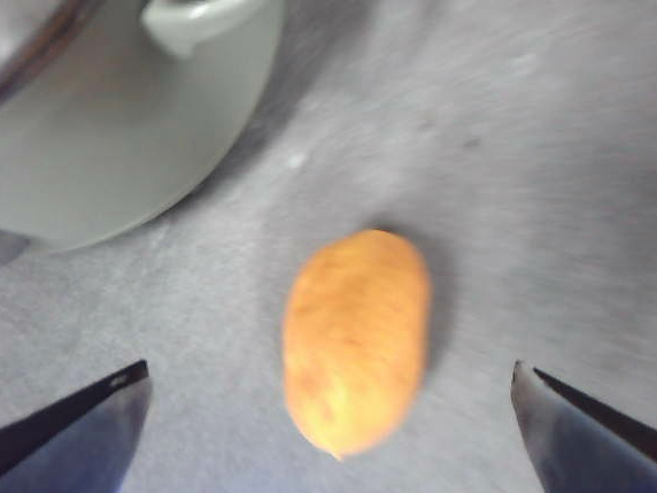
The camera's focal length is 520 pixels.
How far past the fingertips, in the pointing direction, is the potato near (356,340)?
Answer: 2.5 inches in the pointing direction.
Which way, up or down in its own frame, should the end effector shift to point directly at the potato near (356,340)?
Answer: It's down in the gripper's frame.
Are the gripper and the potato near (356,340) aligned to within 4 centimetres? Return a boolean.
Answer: true
